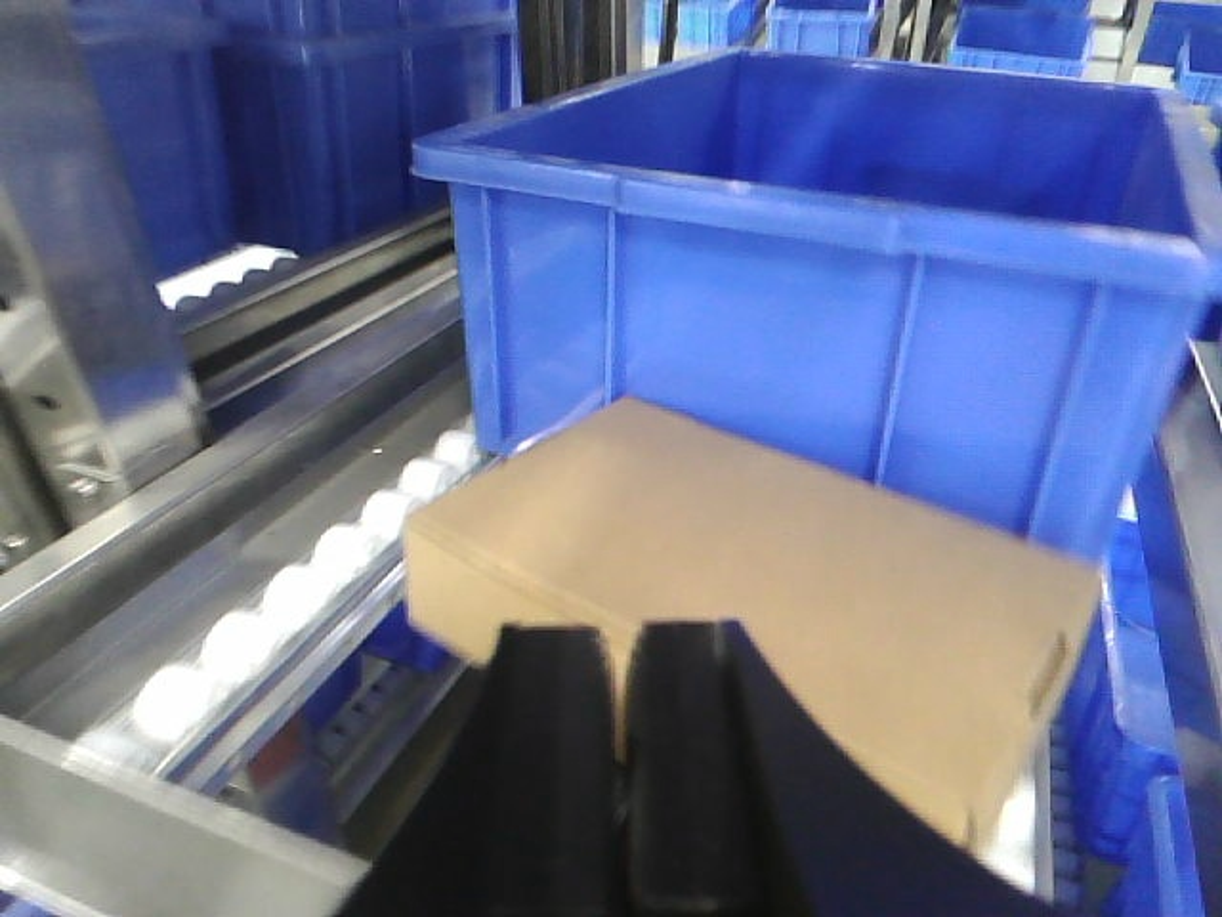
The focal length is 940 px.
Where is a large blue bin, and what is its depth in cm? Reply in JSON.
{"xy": [927, 281], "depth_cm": 37.9}
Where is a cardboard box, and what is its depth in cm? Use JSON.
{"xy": [923, 629], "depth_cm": 32.9}
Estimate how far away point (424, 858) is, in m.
0.073
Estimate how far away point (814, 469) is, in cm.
41.2
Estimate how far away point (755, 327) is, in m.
0.426
